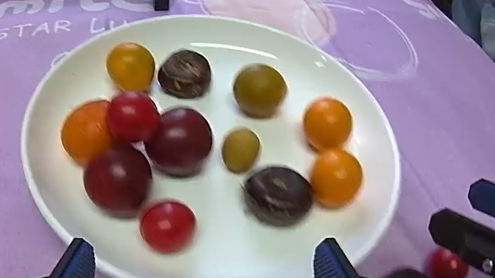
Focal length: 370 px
What's the minimum gripper opening that fits around the dark wrinkled fruit @ (277, 193) in centimeters? Round it. Format: JSON -> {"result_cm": 4}
What's the z-distance of the dark wrinkled fruit @ (277, 193) from the camera in centimeters? Round it. Format: JSON -> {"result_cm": 21}
how far apart the dark wrinkled fruit @ (277, 193) and the white plate @ (240, 261)
Measure in centimeters. Round it. Format: JSON -> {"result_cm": 4}
Would you mind estimating how wide the dark purple tomato @ (119, 174) is in centimeters? Round it. Format: JSON -> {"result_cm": 4}
